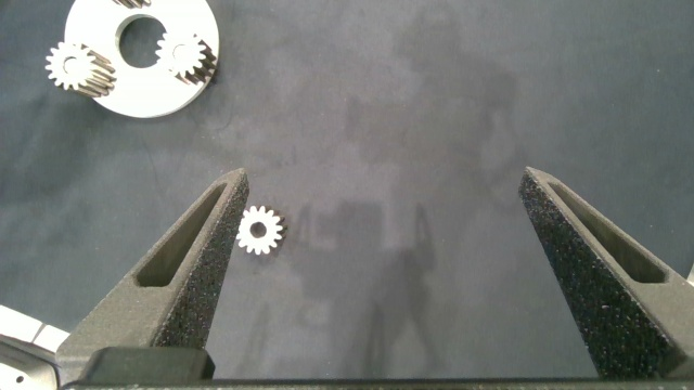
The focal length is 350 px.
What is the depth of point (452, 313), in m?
0.325
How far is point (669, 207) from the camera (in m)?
0.325
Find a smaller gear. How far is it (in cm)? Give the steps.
Location: (187, 57)
Edges: (173, 72), (201, 39)
Span in pixels = sqrt((201 - 173)^2 + (72 - 39)^2) = 43 px
True span: about 3.6 cm
Depth = focal length * true span / span in pixels = 350 * 3.6 / 43 = 29.3 cm
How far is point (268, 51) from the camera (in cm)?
32.4
